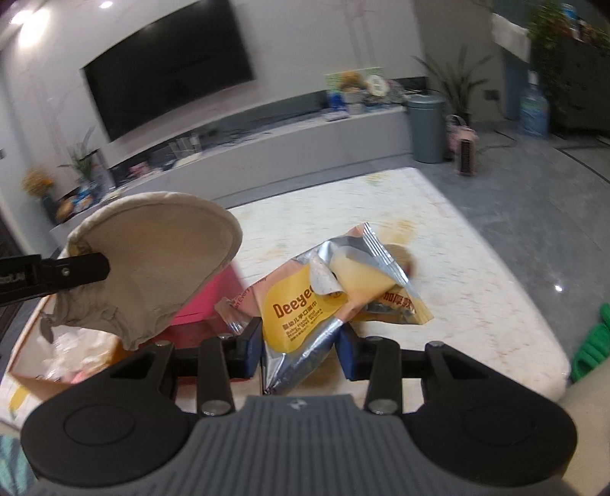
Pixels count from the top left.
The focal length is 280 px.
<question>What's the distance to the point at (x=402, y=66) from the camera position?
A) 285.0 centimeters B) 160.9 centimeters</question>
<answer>B</answer>
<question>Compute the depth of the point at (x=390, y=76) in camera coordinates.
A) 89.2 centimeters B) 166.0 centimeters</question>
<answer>B</answer>
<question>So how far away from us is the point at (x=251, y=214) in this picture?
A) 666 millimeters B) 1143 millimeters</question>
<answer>A</answer>
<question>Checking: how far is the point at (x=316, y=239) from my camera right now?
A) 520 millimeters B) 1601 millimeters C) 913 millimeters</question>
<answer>A</answer>
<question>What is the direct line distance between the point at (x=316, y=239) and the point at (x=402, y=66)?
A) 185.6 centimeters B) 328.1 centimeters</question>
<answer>A</answer>
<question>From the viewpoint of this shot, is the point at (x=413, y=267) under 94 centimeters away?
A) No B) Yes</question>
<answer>B</answer>
